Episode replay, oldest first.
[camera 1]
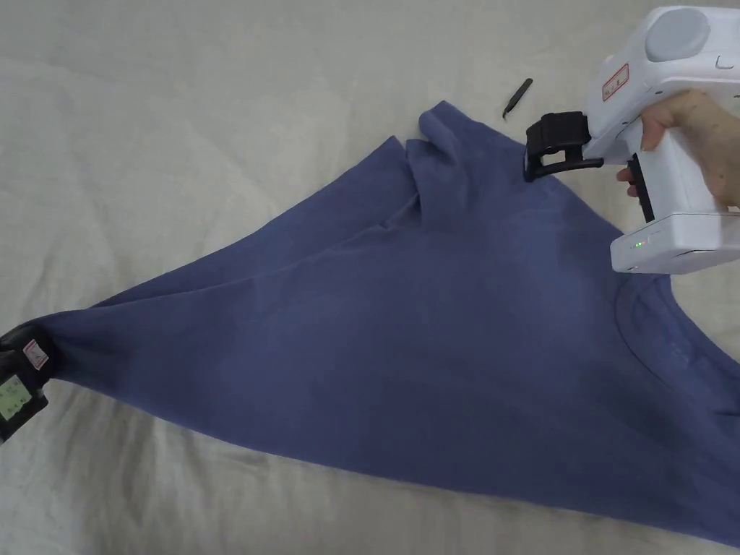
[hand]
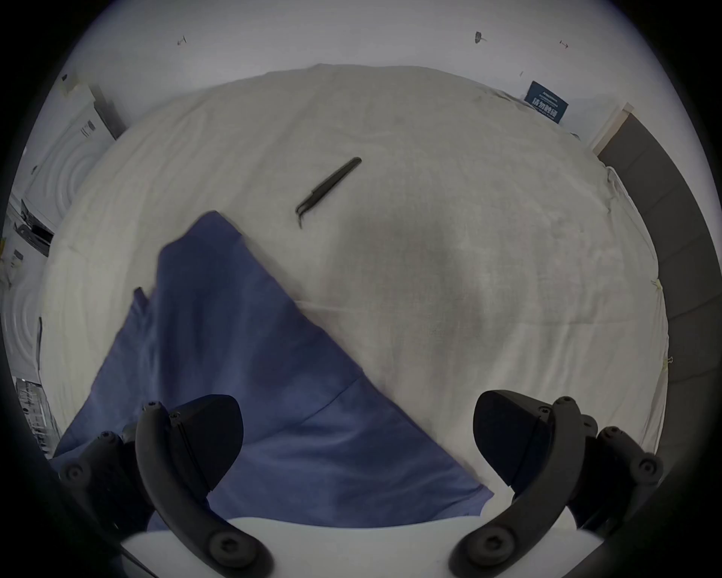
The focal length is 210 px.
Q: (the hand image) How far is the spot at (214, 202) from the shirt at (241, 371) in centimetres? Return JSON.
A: {"value_cm": 17.5}
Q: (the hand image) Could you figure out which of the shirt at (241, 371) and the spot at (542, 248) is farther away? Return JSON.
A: {"value": "spot at (542, 248)"}
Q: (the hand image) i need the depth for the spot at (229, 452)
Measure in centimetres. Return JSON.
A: {"value_cm": 5.7}
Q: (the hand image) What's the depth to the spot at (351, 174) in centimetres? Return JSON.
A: {"value_cm": 19.5}
